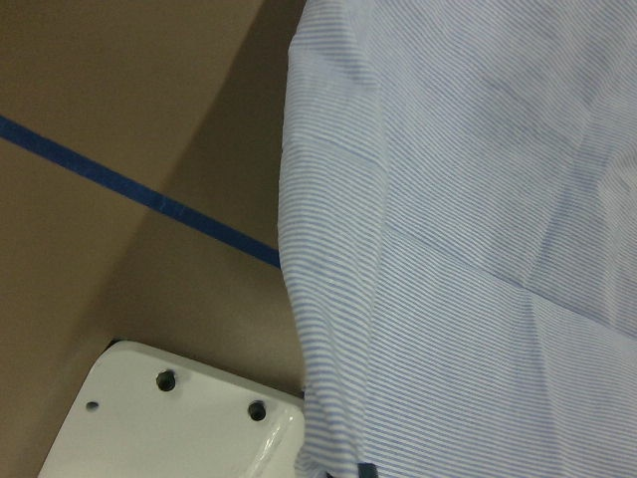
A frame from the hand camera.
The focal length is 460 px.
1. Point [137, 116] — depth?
243 mm.
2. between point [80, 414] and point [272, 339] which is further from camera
Point [272, 339].
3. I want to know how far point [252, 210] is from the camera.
268 mm.
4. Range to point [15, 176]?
229 mm.
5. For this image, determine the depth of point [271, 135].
262 mm.
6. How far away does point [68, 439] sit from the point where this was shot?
244 mm.
